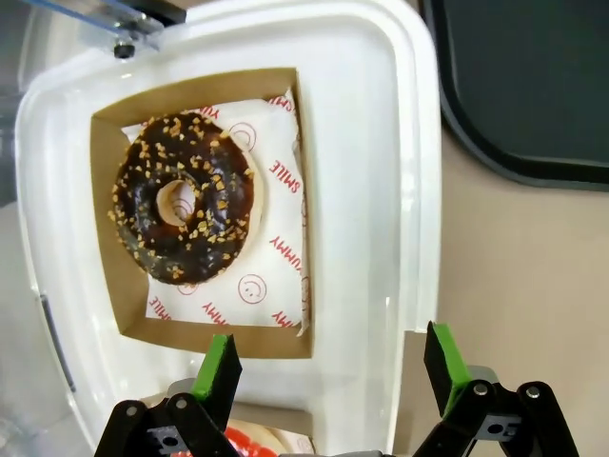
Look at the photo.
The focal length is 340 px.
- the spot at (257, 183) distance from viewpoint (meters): 0.17
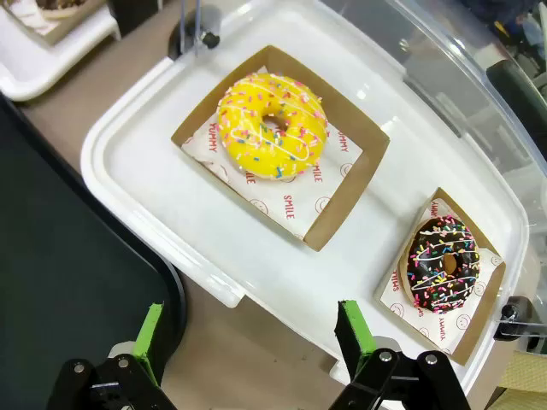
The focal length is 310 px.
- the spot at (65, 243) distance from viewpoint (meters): 0.23
